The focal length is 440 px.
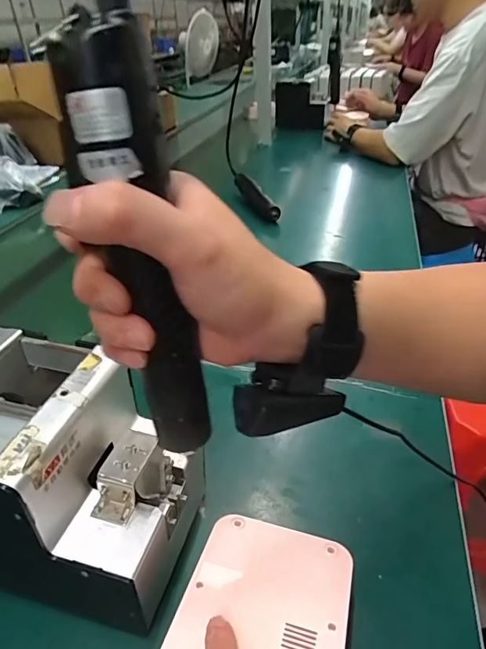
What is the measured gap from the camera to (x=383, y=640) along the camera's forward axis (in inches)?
11.02

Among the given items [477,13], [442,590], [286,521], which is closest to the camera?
[442,590]

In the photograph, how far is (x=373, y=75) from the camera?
2.317m

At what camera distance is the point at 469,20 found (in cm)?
107.0

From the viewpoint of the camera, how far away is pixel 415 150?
4.032 feet

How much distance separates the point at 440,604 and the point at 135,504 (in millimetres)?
226

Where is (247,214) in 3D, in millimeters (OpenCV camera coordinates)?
(8, -219, 941)

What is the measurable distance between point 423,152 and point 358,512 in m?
1.131

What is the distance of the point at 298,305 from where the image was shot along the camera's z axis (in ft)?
0.722

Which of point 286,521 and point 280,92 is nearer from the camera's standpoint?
point 286,521

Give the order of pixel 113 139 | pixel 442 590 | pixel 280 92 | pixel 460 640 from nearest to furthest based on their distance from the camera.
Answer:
pixel 113 139, pixel 460 640, pixel 442 590, pixel 280 92

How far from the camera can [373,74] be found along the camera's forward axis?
2296mm

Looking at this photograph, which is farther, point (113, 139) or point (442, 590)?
point (442, 590)

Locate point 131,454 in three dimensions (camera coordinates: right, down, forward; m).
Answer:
(-0.075, 0.088, 0.288)

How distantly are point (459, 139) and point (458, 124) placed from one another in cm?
4.8

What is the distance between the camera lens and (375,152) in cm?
129.4

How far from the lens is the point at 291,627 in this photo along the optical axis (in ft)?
0.794

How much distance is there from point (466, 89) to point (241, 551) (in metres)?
1.208

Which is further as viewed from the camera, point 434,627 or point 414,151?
point 414,151

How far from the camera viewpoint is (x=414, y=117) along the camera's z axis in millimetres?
1157

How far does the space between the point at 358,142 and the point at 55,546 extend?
4.413ft

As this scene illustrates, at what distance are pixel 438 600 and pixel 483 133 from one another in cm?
123.4

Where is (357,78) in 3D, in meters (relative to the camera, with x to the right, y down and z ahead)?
(0.536, -1.139, 2.240)
